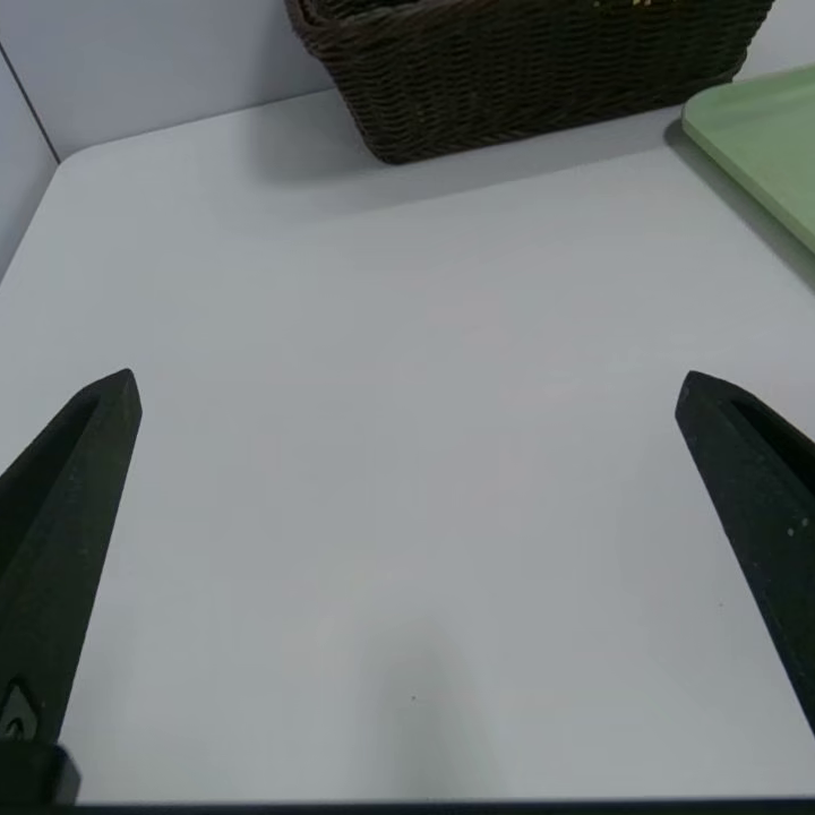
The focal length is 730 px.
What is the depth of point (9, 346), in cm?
41.4
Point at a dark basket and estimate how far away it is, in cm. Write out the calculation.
Position in the image: (462, 75)
Edges: (335, 81), (725, 81)
Apparent span = 725 - 335 = 390 px
Actual span ≈ 23.9 cm
Depth = focal length × actual span / apparent span = 730 × 23.9 / 390 = 44.7 cm
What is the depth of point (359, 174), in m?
0.472
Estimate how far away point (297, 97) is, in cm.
58.9
